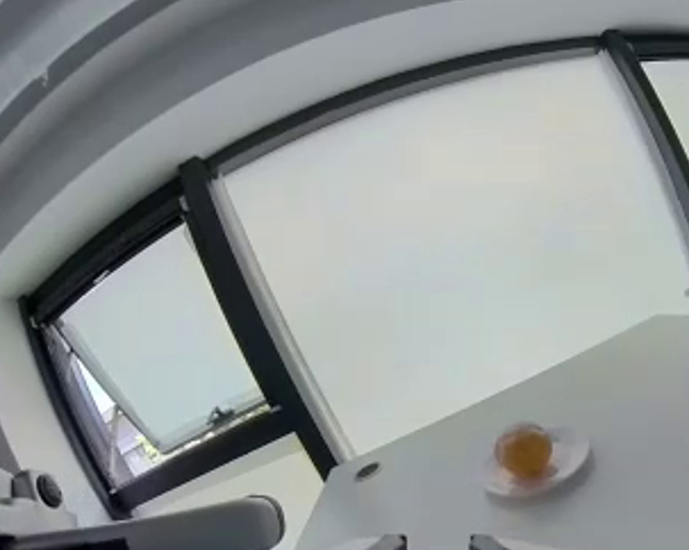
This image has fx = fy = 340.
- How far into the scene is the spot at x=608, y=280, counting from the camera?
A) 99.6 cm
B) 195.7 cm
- A
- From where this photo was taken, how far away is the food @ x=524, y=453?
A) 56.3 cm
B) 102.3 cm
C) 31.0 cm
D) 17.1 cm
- C
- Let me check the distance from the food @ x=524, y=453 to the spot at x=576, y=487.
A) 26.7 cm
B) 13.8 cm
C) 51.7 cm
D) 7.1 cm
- D
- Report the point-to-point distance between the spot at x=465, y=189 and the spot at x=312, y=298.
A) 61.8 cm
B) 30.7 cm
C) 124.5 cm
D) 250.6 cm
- A
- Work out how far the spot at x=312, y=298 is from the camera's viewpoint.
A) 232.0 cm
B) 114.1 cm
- B
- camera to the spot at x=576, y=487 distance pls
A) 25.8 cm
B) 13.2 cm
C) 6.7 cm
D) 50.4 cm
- A
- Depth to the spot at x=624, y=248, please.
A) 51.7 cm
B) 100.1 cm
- B
